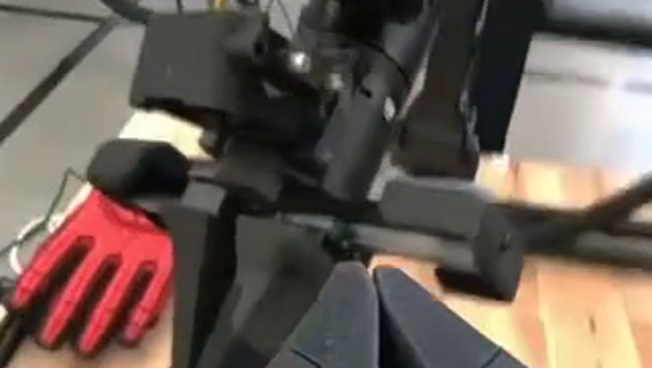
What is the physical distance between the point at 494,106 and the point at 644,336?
0.488 m

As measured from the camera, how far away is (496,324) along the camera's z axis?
2.206 ft

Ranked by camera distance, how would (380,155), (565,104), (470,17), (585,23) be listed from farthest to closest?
(565,104), (585,23), (470,17), (380,155)

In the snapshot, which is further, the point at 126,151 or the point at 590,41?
the point at 590,41

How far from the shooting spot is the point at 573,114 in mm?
2521

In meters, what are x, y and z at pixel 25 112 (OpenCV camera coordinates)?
(-1.103, -0.261, 2.400)

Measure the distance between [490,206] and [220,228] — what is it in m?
0.100

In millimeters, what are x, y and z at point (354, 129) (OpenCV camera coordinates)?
(11, -21, 251)

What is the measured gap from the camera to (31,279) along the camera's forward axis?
0.584 meters

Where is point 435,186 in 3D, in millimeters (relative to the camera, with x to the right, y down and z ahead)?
(35, 1, 209)

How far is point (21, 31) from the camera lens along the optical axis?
115.53 inches

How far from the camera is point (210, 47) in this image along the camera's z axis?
0.684ft

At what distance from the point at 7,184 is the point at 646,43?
1.855 m

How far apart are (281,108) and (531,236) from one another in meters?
0.579

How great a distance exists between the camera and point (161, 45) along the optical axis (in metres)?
0.218

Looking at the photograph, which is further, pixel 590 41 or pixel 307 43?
pixel 590 41

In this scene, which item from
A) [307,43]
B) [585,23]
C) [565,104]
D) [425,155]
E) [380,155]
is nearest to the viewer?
[307,43]

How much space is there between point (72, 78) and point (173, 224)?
8.494 ft

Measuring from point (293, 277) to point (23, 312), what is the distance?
1.431 feet

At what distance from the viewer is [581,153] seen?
2317 mm

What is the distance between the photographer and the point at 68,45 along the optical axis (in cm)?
285.5

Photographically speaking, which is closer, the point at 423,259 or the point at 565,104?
the point at 423,259

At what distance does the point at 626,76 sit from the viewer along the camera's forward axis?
2813mm
